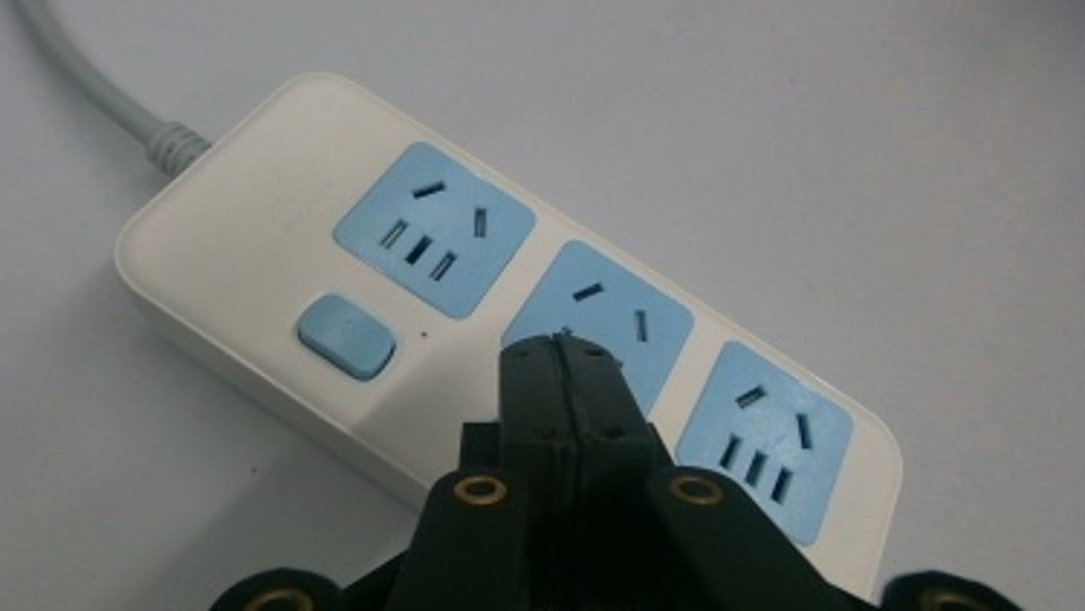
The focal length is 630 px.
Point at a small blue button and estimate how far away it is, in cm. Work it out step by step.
Pixel: (339, 331)
Edges: (307, 308), (385, 363)
Apparent size = sqrt((385 - 307)^2 + (363 - 308)^2) = 95 px
Real size: about 1.9 cm
Distance = focal length * real size / apparent size = 630 * 1.9 / 95 = 12.6 cm
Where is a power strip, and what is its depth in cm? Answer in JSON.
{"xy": [339, 262], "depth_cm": 13.0}
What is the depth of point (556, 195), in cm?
18.4
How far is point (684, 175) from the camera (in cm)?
19.6
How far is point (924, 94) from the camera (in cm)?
23.5
